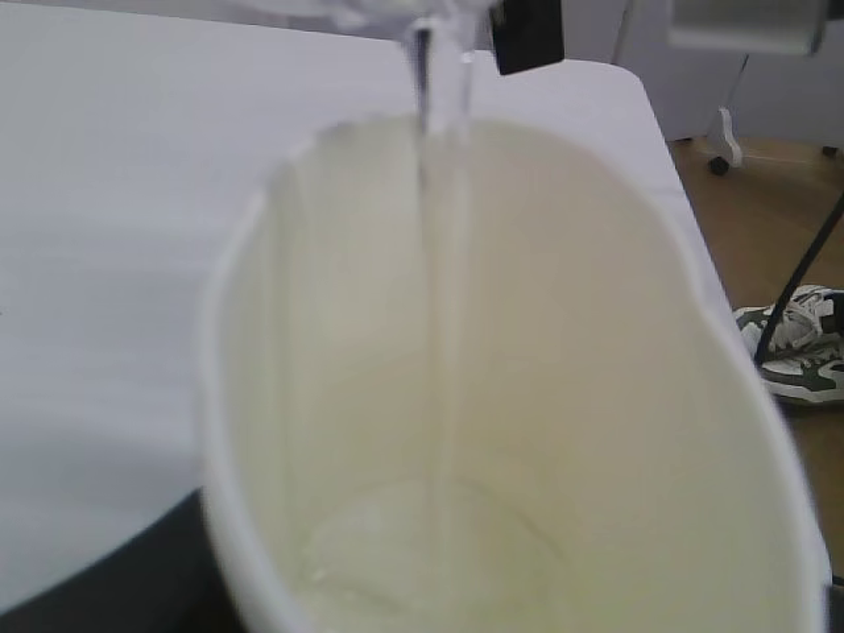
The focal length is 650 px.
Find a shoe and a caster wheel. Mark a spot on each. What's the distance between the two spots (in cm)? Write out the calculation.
Shoe: at (810, 376), depth ≈ 107.5 cm
Caster wheel: at (719, 165), depth ≈ 168.8 cm
Offset in the image plane ≈ 48.6 cm
Depth offset = 168.8 − 107.5 = 61.3 cm
Straight-line distance = √(offset in the image plane² + depth offset²) = √(48.6² + 61.3²) = 78.2 cm
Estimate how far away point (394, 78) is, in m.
0.426
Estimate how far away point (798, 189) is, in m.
1.631
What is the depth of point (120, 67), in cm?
40.7
